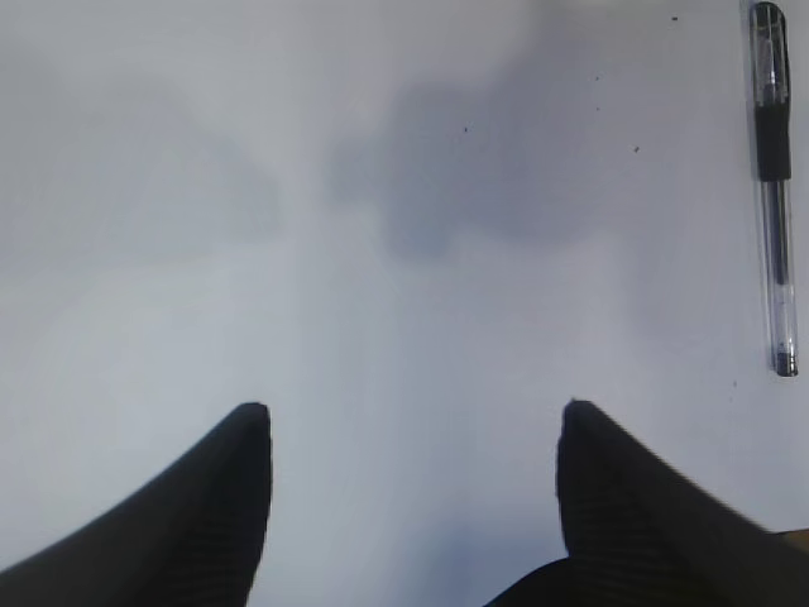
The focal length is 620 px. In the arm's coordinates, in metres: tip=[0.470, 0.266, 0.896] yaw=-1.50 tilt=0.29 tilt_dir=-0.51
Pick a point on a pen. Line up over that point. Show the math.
Pen: pixel (771, 60)
Where the gripper would land: (359, 325)
Error right in the image ≈ 0.162 m
Error up in the image ≈ 0.105 m
Image right, in the arm's axes = (cos(yaw), sin(yaw)) = (cos(-1.50), sin(-1.50)) = (0.071, -0.997)
Image up, in the arm's axes = (-sin(yaw), cos(yaw)) = (0.997, 0.071)
Move = error right × image right + error up × image up = 0.162 × (0.071, -0.997) + 0.105 × (0.997, 0.071) = (0.116, -0.154) m
Target = tip + move = (0.470, 0.266) + (0.116, -0.154) = (0.586, 0.112) m
Distance to move = √(0.116² + (-0.154)²) = 0.193 m
Lined up before moving (within 0.02 m)? 0.193 ≥ 0.02, so no
